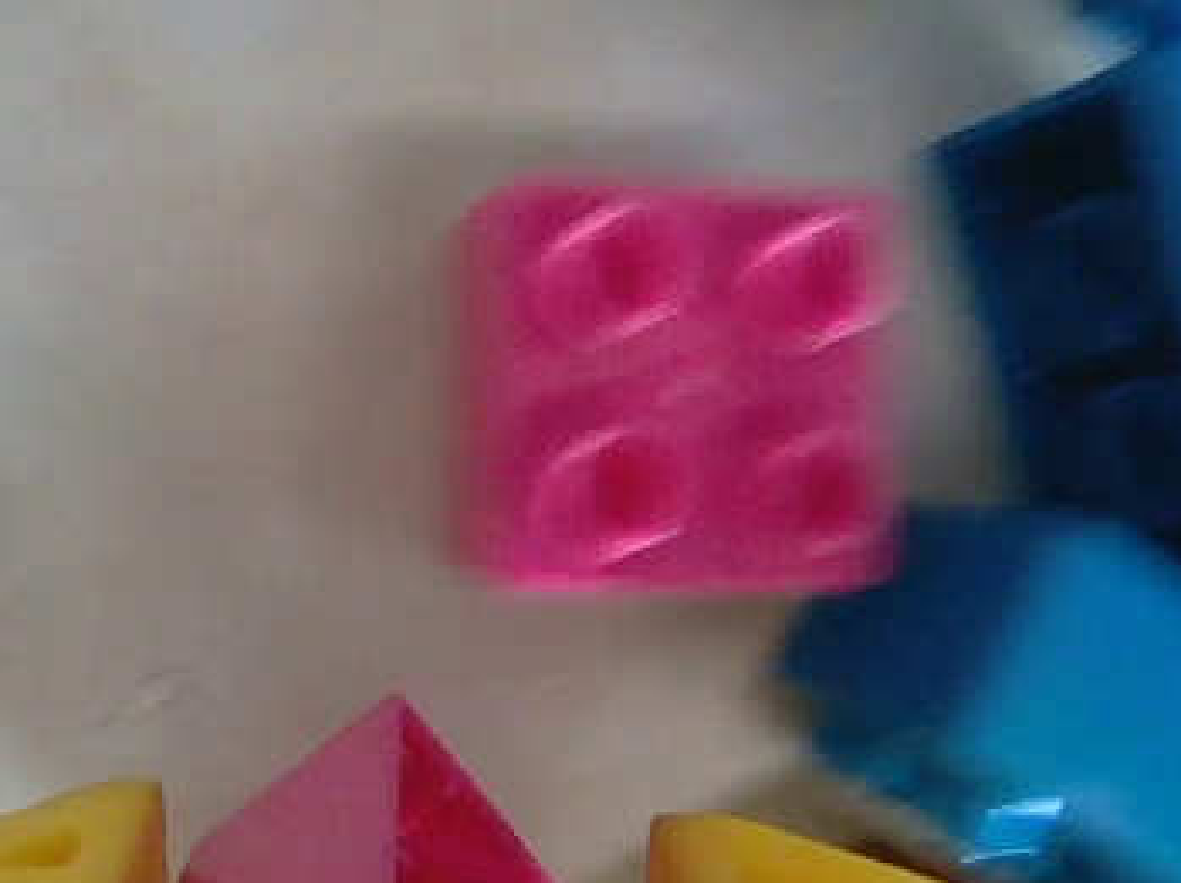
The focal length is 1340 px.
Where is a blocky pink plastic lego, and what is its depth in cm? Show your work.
Location: (671, 343)
Edge pixels: (680, 191), (680, 590)
Span in pixels = 590 − 191 = 399 px
True span ≈ 3.0 cm
Distance from the camera = focal length × true span ÷ span in pixels = 1340 × 3.0 ÷ 399 = 10.1 cm
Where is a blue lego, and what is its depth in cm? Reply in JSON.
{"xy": [1047, 688], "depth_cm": 9.3}
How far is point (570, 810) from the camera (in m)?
0.12
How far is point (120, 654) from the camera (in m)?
0.11
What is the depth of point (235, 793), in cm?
11.4
